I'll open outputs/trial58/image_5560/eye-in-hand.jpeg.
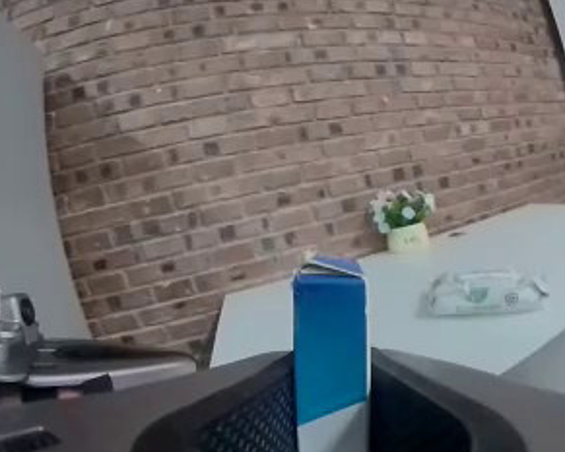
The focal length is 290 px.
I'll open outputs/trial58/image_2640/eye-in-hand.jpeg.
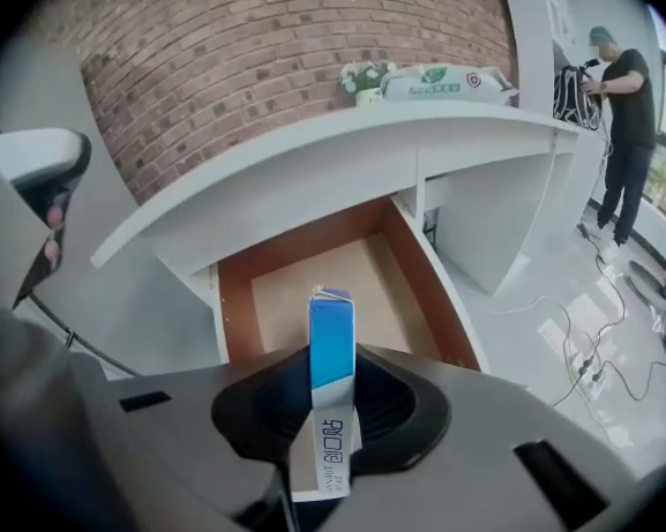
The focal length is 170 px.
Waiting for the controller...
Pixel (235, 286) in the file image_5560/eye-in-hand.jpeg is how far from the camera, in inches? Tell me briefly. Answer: Roughly 32.7 inches.
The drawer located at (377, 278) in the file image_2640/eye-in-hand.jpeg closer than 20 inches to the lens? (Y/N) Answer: Y
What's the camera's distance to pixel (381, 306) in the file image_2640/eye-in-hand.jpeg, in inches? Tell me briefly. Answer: It's about 10.0 inches away.
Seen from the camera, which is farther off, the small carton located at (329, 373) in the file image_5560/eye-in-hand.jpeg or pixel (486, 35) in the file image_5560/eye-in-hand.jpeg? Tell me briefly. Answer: That would be pixel (486, 35) in the file image_5560/eye-in-hand.jpeg.
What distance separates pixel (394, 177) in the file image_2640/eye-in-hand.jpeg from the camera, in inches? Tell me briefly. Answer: About 6.2 inches.
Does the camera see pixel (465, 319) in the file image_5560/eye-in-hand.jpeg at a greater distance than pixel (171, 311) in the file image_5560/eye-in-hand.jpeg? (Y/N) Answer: N
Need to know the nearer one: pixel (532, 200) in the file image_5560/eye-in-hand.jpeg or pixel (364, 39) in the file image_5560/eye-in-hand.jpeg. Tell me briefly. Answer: It looks like pixel (364, 39) in the file image_5560/eye-in-hand.jpeg is nearer.
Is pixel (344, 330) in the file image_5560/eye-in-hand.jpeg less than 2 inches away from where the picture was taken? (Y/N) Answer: N
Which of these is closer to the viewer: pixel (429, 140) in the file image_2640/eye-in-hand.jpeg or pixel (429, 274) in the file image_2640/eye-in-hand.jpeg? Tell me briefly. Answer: Pixel (429, 140) in the file image_2640/eye-in-hand.jpeg, it seems.
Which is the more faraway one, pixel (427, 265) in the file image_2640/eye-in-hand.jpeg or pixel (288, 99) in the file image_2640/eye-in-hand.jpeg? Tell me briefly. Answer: Pixel (288, 99) in the file image_2640/eye-in-hand.jpeg, I'd say.
